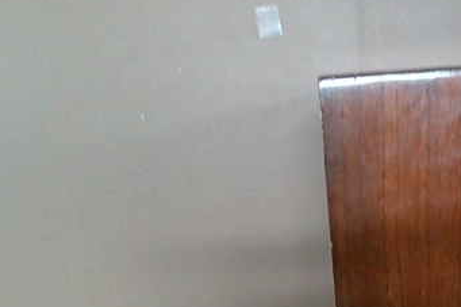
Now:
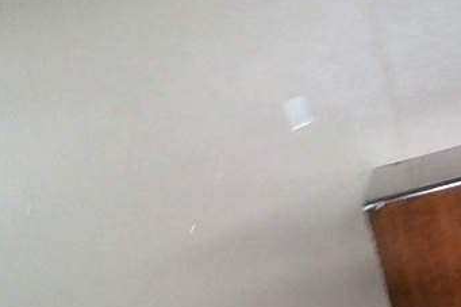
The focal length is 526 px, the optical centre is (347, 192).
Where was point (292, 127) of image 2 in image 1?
[260, 35]
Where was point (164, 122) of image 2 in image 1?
[133, 5]
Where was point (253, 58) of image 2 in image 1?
out of view
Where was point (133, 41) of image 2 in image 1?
out of view
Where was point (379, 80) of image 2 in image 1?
[351, 7]
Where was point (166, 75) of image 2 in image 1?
out of view
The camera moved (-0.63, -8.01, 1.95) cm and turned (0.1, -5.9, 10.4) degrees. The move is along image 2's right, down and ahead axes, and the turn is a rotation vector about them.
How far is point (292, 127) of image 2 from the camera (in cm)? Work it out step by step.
Match in image 1: (260, 35)
Lens distortion: small
Without the rotation = (260, 35) rotated by (-0.1, 5.9, -10.4) degrees = (288, 51)
Parallax in y = 51 − 127 = -76 px
Pixels from centre = 51 − 192 = -141 px
Depth = (focal length × move down − pixels from centre × move ahead) / parallax = (526 × (-8.01) − (-141) × 1.95) / (-76) = (-4213.26 − (-274.95)) / (-76) = -3938.31 / (-76) = 51.8 cm
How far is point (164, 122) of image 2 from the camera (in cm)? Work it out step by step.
Match in image 1: (133, 5)
Lens distortion: small
Without the rotation = (133, 5) rotated by (-0.1, 5.9, -10.4) degrees = (165, 48)
Parallax in y = 48 − 122 = -74 px
Pixels from centre = 48 − 192 = -144 px
Depth = (focal length × move down − pixels from centre × move ahead) / parallax = (526 × (-8.01) − (-144) × 1.95) / (-74) = (-4213.26 − (-280.8)) / (-74) = -3932.46 / (-74) = 53.1 cm
